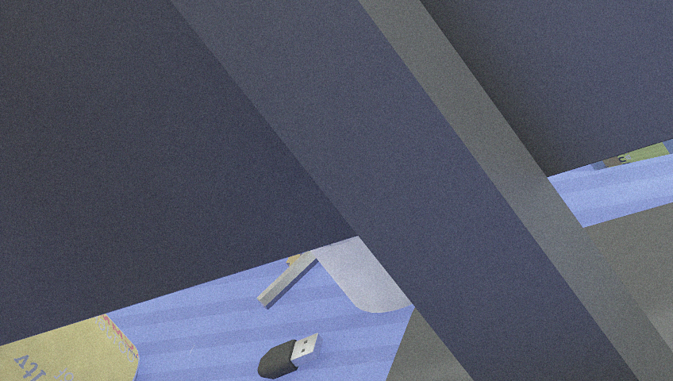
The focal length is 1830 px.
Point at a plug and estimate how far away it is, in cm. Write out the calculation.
Pixel: (290, 356)
Opposite edges: (257, 369), (321, 344)
Apparent span = sqrt((321 - 257)^2 + (369 - 344)^2) = 69 px
Actual span: about 3.1 cm
Depth = focal length * actual span / apparent span = 1830 * 3.1 / 69 = 82.2 cm
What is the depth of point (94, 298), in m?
0.690
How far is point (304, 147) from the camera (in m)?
0.564
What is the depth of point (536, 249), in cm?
56.2
